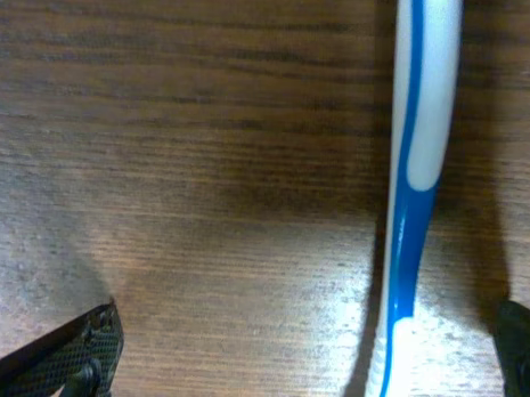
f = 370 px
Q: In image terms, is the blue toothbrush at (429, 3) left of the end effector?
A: No
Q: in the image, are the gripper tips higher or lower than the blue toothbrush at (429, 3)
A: Lower
